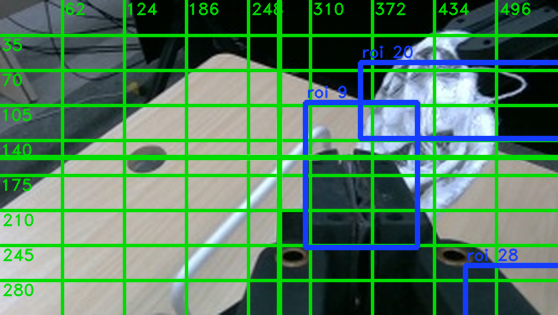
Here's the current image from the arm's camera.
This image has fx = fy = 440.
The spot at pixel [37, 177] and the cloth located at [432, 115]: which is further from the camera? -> spot at pixel [37, 177]
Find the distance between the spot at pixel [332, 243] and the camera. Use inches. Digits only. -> 3.1
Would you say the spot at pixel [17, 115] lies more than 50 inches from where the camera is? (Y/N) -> Y
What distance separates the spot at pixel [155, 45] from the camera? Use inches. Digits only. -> 63.1
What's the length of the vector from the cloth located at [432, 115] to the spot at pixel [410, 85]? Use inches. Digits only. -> 0.7
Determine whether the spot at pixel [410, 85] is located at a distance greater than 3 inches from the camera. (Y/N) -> Y
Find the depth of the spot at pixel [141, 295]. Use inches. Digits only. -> 17.1
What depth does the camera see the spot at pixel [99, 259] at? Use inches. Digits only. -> 18.3
